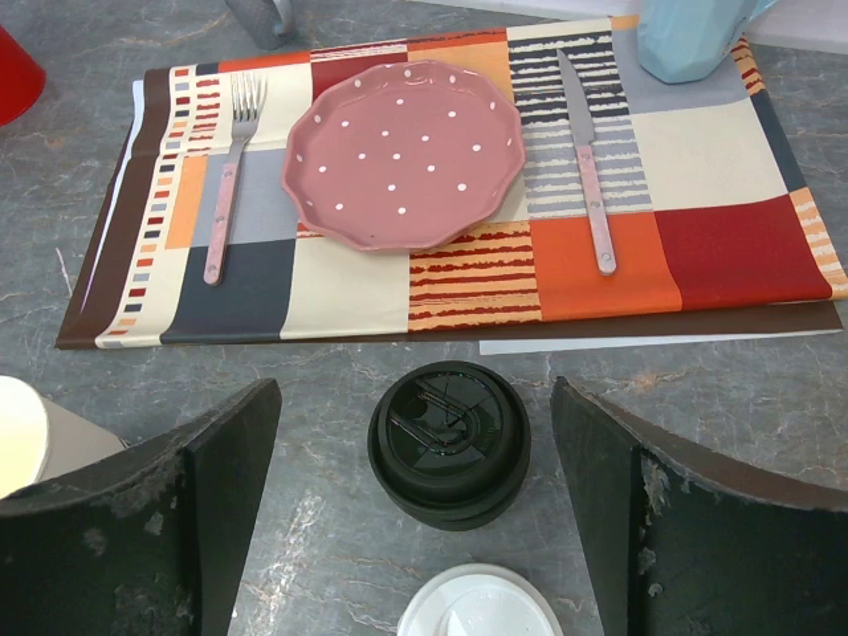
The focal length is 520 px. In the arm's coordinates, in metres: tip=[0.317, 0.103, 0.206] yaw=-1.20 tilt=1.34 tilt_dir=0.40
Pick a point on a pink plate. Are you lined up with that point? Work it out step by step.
Pink plate: pixel (404, 155)
Spot straight below the gripper: (448, 473)
Offset right in the image ≈ -0.032 m
Offset up in the image ≈ 0.266 m
Image right, in the arm's axes = (cos(yaw), sin(yaw)) = (cos(-1.20), sin(-1.20)) = (0.362, -0.932)
Image up, in the arm's axes = (-sin(yaw), cos(yaw)) = (0.932, 0.362)
Move = offset right · image right + offset up · image up = -0.032 · (0.362, -0.932) + 0.266 · (0.932, 0.362) = (0.236, 0.126) m
Goal = tip + move = (0.317, 0.103) + (0.236, 0.126) = (0.553, 0.229) m
Length of the move = √(0.236² + 0.126²) = 0.268 m
Lined up (within 0.02 m)? 0.268 ≥ 0.02, so no
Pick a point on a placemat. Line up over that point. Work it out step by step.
Placemat: pixel (717, 225)
Spot straight below the gripper: (448, 473)
Offset right in the image ≈ 0.195 m
Offset up in the image ≈ 0.178 m
Image right, in the arm's axes = (cos(yaw), sin(yaw)) = (cos(-1.20), sin(-1.20)) = (0.362, -0.932)
Image up, in the arm's axes = (-sin(yaw), cos(yaw)) = (0.932, 0.362)
Move = offset right · image right + offset up · image up = 0.195 · (0.362, -0.932) + 0.178 · (0.932, 0.362) = (0.236, -0.117) m
Goal = tip + move = (0.317, 0.103) + (0.236, -0.117) = (0.553, -0.014) m
Length of the move = √(0.236² + (-0.117)²) = 0.263 m
Lined up before moving (within 0.02 m)? 0.263 ≥ 0.02, so no
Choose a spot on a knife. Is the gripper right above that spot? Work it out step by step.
Knife: pixel (575, 96)
Spot straight below the gripper: (448, 473)
Offset right in the image ≈ 0.114 m
Offset up in the image ≈ 0.319 m
Image right, in the arm's axes = (cos(yaw), sin(yaw)) = (cos(-1.20), sin(-1.20)) = (0.362, -0.932)
Image up, in the arm's axes = (-sin(yaw), cos(yaw)) = (0.932, 0.362)
Move = offset right · image right + offset up · image up = 0.114 · (0.362, -0.932) + 0.319 · (0.932, 0.362) = (0.339, 0.009) m
Goal = tip + move = (0.317, 0.103) + (0.339, 0.009) = (0.656, 0.112) m
Length of the move = √(0.339² + 0.009²) = 0.339 m
Lined up (within 0.02 m)? 0.339 ≥ 0.02, so no
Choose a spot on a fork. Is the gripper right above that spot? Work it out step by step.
Fork: pixel (248, 89)
Spot straight below the gripper: (448, 473)
Offset right in the image ≈ -0.184 m
Offset up in the image ≈ 0.372 m
Image right, in the arm's axes = (cos(yaw), sin(yaw)) = (cos(-1.20), sin(-1.20)) = (0.362, -0.932)
Image up, in the arm's axes = (-sin(yaw), cos(yaw)) = (0.932, 0.362)
Move = offset right · image right + offset up · image up = -0.184 · (0.362, -0.932) + 0.372 · (0.932, 0.362) = (0.280, 0.306) m
Goal = tip + move = (0.317, 0.103) + (0.280, 0.306) = (0.597, 0.409) m
Length of the move = √(0.280² + 0.306²) = 0.415 m
Lined up (within 0.02 m)? 0.415 ≥ 0.02, so no
